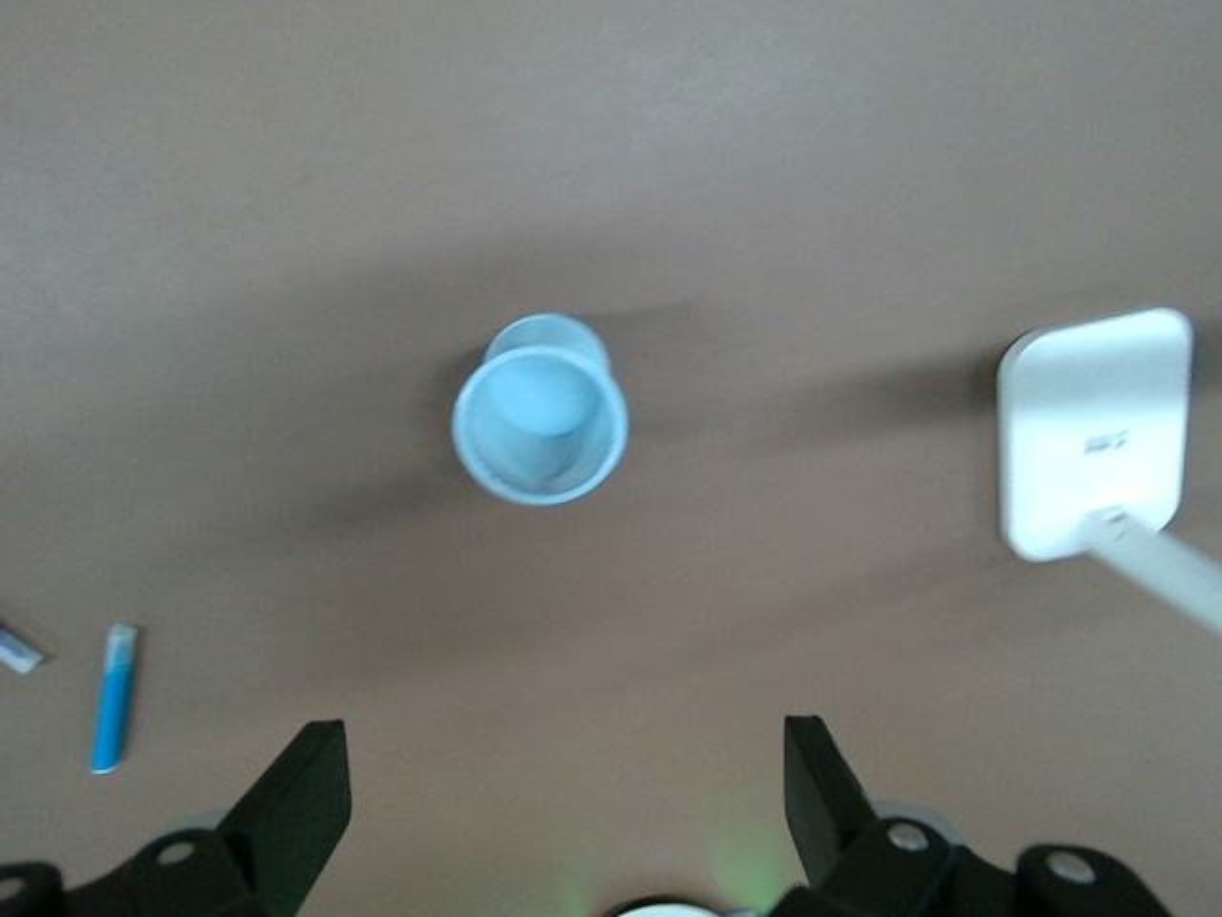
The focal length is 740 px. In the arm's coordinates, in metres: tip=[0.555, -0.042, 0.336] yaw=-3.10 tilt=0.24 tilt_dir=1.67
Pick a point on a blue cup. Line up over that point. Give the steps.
Blue cup: at (541, 411)
Going straight down, the gripper lands at: (585, 377)
Gap right in the picture ~ -0.029 m
Gap up in the picture ~ -0.023 m
Picture right, in the arm's axes = (cos(yaw), sin(yaw)) = (cos(-3.10), sin(-3.10)) = (-0.999, -0.042)
Picture up, in the arm's axes = (-sin(yaw), cos(yaw)) = (0.042, -0.999)
Move = gap right * picture right + gap up * picture up = -0.029 * (-0.999, -0.042) + (-0.023) * (0.042, -0.999) = (0.028, 0.024) m
New position = tip + move = (0.555, -0.042) + (0.028, 0.024) = (0.583, -0.018) m
Length of the move = sqrt(0.028**2 + 0.024**2) = 0.037 m
Lined up before the move (within 0.02 m)? 0.037 >= 0.02, so no
